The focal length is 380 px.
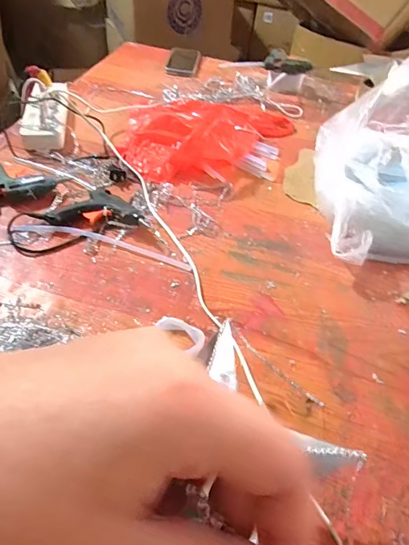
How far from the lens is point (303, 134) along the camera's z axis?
32.54 inches

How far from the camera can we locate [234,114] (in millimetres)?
804

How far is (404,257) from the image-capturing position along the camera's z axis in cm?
56.0

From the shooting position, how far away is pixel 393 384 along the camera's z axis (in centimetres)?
42.8

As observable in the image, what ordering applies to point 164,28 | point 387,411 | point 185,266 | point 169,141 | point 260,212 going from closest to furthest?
point 387,411, point 185,266, point 260,212, point 169,141, point 164,28

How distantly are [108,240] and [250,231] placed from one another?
0.22 m

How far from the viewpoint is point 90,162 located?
693 mm

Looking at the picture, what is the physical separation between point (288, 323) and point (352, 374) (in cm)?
9.2

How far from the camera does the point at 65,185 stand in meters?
0.63

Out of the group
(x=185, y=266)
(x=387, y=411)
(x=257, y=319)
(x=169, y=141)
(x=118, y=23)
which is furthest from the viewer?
(x=118, y=23)

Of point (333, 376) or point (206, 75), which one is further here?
point (206, 75)

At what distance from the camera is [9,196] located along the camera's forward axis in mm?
595

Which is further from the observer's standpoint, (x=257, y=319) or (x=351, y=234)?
(x=351, y=234)

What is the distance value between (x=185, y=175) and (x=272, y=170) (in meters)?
0.17

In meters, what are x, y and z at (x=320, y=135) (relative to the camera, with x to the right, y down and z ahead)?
(0.195, -0.230, 0.643)

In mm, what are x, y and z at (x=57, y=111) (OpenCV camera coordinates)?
(-298, -325, 777)

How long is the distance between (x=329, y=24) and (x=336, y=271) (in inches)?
82.76

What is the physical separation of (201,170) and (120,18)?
2133 millimetres

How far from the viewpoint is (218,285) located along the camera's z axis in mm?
512

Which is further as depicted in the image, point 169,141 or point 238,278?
point 169,141

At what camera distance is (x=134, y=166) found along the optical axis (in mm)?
679

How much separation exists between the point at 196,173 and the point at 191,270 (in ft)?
0.80

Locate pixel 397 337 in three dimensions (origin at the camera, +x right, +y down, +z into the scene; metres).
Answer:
(0.239, 0.080, 0.474)
